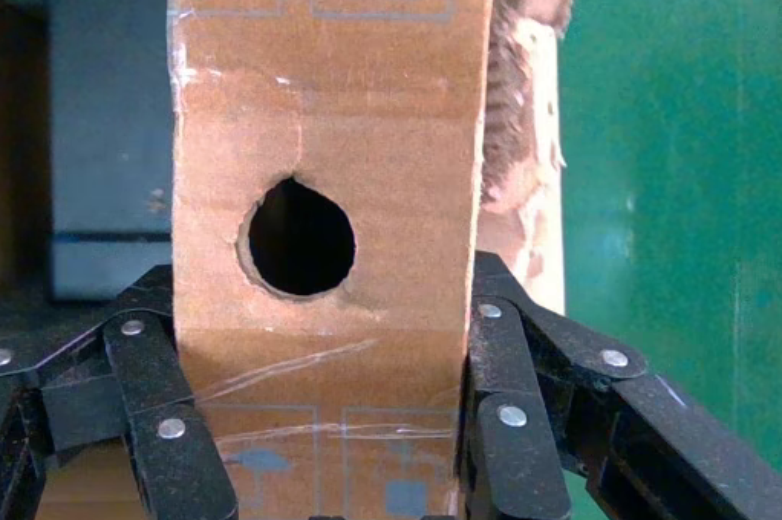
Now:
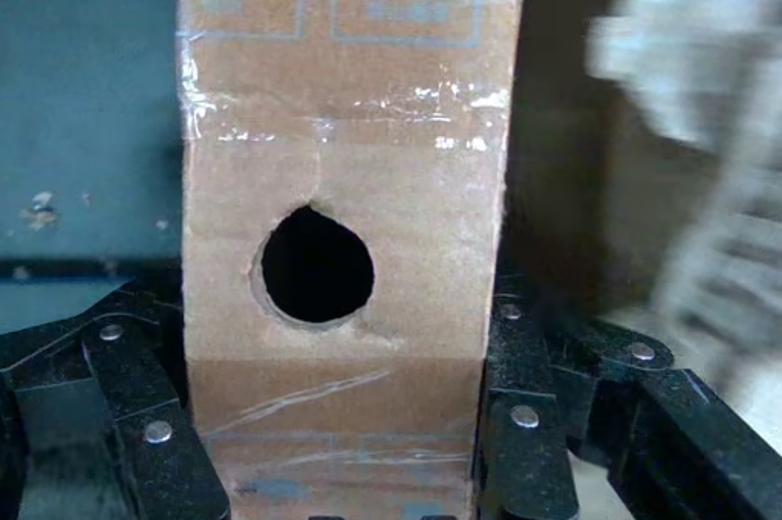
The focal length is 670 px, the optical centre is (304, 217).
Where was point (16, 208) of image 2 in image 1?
[139, 197]
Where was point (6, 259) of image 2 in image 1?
[132, 227]
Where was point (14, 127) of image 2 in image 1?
[140, 148]
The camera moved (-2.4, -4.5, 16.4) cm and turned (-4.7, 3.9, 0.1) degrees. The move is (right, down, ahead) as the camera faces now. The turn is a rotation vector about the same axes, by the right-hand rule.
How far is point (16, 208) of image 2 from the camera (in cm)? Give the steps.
Same point in image 1: (139, 197)
Lens distortion: small
Corrected for the turn = (139, 197) rotated by (4.7, -3.9, -0.1) degrees = (88, 141)
Parallax in x = 88 - 16 = 72 px
Pixels from centre = 88 - 304 = -216 px
Depth = (focal length * move right - pixels from centre * move ahead) / parallax = (670 * (-2.4) - (-216) * 16.4) / 72 = (-1608 - (-3542.4)) / 72 = 1934.4 / 72 = 26.9 cm
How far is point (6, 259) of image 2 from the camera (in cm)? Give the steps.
Same point in image 1: (132, 227)
Lens distortion: small
Corrected for the turn = (132, 227) rotated by (4.7, -3.9, -0.1) degrees = (82, 172)
Parallax in y = 172 - 259 = -87 px
Pixels from centre = 172 - 217 = -45 px
Depth = (focal length * move down - pixels from centre * move ahead) / parallax = (670 * (-4.5) - (-45) * 16.4) / (-87) = (-3015 - (-738)) / (-87) = -2277 / (-87) = 26.2 cm
